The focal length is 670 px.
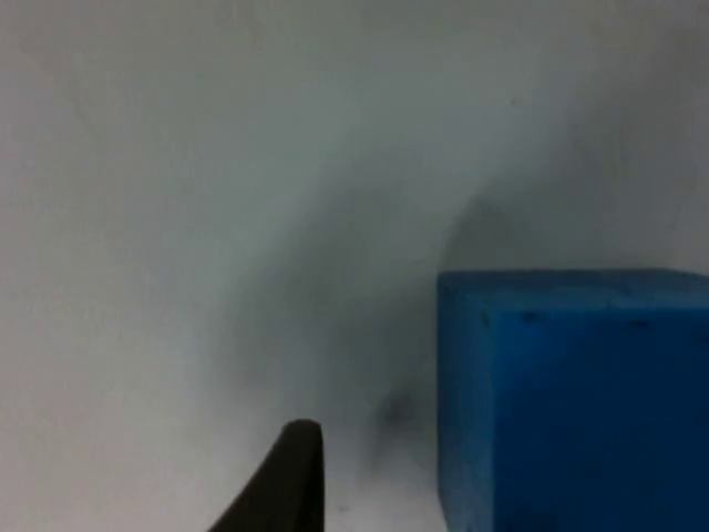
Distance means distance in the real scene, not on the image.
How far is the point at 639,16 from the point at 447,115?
4.4 centimetres

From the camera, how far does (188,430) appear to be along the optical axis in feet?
0.47

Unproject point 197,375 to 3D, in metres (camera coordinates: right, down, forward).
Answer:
(-0.033, 0.019, 0.142)

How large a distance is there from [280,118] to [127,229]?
39mm

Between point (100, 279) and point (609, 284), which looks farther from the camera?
point (100, 279)

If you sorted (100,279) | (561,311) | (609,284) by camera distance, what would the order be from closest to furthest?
(561,311) < (609,284) < (100,279)

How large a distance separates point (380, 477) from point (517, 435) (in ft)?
0.19

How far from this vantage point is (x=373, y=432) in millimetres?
144

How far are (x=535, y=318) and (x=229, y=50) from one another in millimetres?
84

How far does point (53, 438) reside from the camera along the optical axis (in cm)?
14.2

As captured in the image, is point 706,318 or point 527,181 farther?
point 527,181

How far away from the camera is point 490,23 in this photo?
0.454 ft

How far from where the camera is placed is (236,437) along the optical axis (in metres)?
0.14

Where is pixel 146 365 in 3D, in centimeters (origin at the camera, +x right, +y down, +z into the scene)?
(-4.3, 1.7, 14.1)

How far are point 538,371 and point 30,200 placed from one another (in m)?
0.10

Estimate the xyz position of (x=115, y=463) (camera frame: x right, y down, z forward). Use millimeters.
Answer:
(-50, 37, 142)

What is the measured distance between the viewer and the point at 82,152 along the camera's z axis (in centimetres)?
13.7

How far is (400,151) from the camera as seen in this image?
5.49 inches

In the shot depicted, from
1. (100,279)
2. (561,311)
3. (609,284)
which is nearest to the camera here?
(561,311)

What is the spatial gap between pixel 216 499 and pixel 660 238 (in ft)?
0.36

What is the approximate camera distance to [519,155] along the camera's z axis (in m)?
0.14

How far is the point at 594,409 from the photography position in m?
0.09
